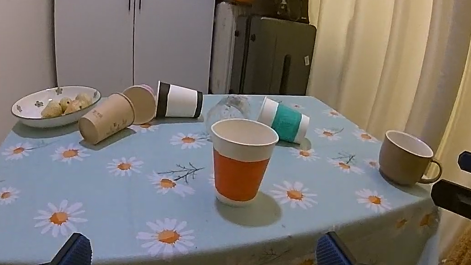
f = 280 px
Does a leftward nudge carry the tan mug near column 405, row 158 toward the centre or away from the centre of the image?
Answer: Toward the centre
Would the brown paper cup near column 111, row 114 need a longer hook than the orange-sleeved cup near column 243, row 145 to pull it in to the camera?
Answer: Yes
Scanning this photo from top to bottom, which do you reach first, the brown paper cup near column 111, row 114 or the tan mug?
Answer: The brown paper cup
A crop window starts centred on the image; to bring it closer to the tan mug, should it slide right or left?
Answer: Right
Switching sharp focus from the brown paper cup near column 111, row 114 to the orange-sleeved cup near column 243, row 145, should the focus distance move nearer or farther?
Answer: Nearer
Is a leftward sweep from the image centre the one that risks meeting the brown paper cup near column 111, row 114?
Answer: Yes
